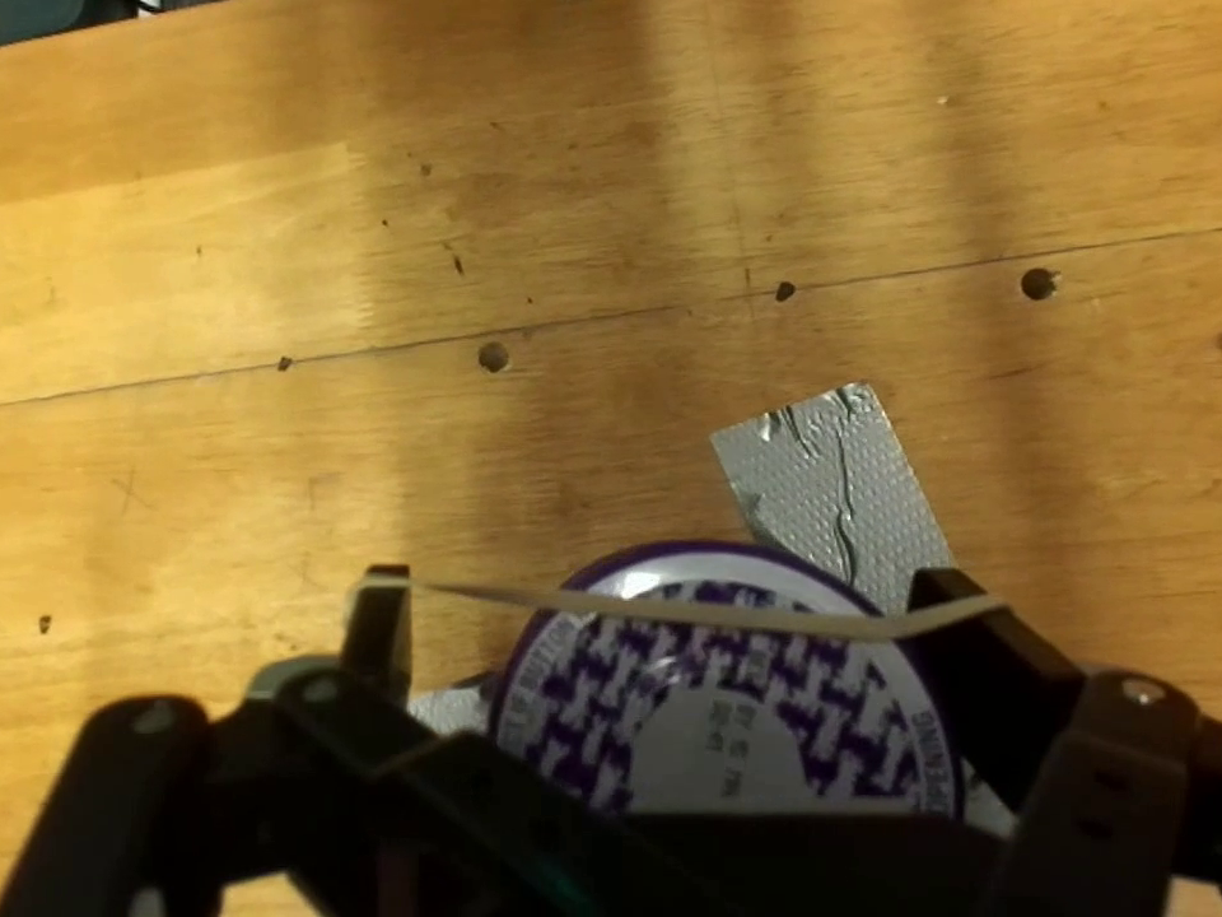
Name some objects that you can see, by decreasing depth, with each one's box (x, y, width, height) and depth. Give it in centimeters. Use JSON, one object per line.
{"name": "silver duct tape", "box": [712, 383, 240, 230], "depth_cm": 27.1}
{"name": "purple white round container", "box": [489, 541, 475, 277], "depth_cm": 13.7}

